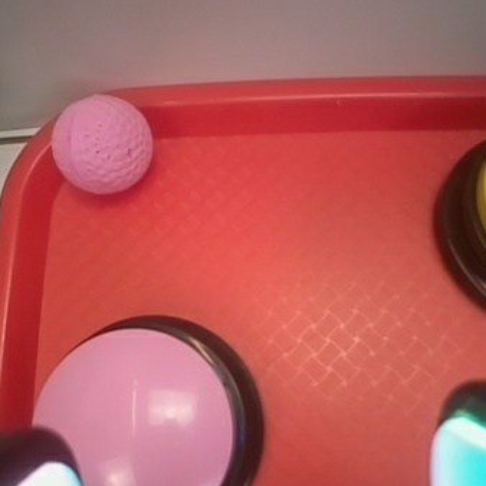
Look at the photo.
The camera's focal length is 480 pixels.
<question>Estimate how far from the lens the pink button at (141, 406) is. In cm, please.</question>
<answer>15.5 cm</answer>
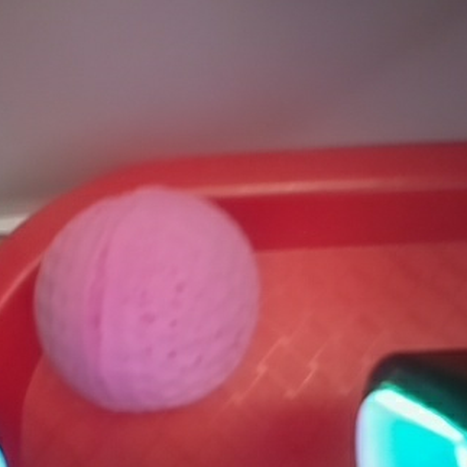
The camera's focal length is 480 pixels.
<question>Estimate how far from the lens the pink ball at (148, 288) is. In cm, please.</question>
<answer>7.1 cm</answer>
